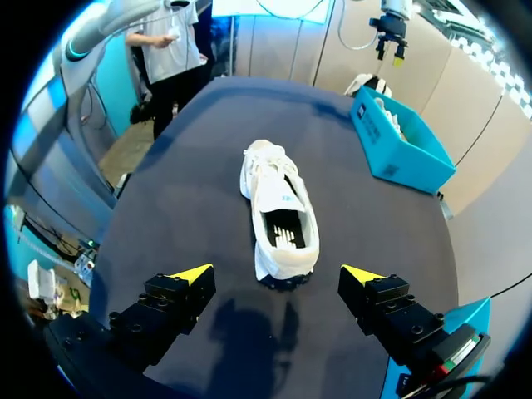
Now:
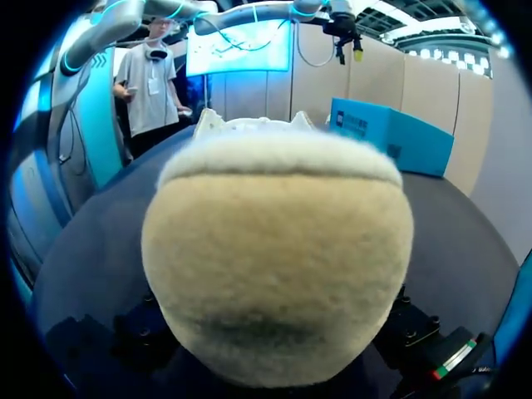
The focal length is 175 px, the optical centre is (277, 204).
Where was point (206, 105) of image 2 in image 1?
[231, 43]
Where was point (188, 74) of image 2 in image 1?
[213, 15]
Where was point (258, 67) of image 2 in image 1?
[292, 16]
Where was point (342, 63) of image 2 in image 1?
[380, 59]
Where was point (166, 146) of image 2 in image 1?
[195, 112]
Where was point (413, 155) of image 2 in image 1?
[409, 174]
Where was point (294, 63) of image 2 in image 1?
[332, 18]
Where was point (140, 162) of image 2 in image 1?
[174, 133]
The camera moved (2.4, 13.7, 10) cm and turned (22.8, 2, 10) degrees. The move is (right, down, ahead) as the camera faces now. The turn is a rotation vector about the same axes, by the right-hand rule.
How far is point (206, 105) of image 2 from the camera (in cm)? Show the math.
Match in image 1: (231, 43)
Lens distortion: too large to triangulate
Estimated depth ≈ 169.1 cm
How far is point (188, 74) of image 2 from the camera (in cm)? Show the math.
Match in image 1: (213, 15)
Lens distortion: too large to triangulate
Estimated depth ≈ 125.9 cm
